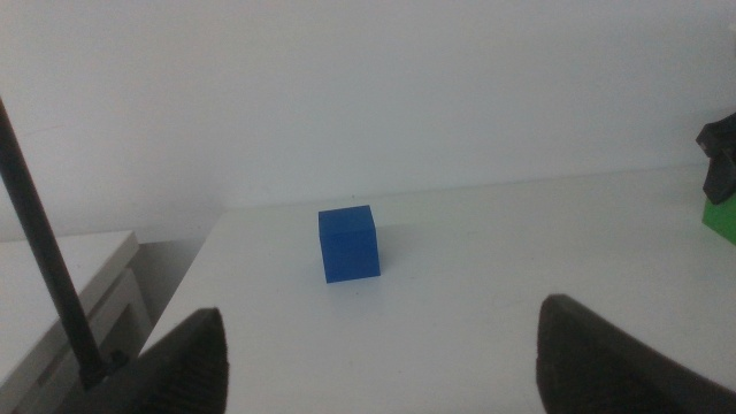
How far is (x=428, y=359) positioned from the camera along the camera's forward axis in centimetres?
38.1

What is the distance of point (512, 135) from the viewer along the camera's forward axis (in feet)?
2.076

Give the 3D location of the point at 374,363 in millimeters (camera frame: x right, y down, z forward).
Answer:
(5, 115, 383)

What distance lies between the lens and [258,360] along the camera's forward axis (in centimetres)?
40.2

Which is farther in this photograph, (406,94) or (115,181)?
(115,181)

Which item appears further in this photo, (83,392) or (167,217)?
(167,217)

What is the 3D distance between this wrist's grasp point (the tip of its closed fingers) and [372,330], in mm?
307

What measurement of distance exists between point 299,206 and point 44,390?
0.333 m

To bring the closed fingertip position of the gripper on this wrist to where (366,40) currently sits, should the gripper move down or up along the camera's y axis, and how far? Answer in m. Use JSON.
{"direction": "up", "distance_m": 0.217}

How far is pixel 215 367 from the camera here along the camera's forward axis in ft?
0.364

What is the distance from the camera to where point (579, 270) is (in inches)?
18.30

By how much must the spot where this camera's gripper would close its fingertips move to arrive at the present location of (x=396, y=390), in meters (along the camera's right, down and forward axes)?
(0.016, 0.094, 0.237)

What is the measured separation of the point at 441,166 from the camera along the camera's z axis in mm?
649

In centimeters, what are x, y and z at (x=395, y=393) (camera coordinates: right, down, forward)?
(1.9, 12.6, 35.3)

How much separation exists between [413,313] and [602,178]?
348mm

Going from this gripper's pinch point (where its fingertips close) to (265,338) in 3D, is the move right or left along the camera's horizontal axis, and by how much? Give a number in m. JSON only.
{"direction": "left", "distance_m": 0.087}

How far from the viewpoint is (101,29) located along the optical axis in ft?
1.880

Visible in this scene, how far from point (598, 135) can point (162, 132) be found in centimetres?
52.5

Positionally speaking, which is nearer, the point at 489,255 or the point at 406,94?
the point at 489,255

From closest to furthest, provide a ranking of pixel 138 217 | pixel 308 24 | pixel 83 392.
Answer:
1. pixel 83 392
2. pixel 308 24
3. pixel 138 217

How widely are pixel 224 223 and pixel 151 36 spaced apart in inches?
9.04

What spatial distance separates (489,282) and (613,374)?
38.6cm

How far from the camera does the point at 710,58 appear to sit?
594 mm

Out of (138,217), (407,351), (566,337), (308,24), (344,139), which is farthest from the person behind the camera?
(138,217)

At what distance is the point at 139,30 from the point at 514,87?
1.396ft

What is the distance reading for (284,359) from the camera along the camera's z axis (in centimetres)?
40.0

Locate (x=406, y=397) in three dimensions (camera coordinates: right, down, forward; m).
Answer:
(0.026, 0.127, 0.350)
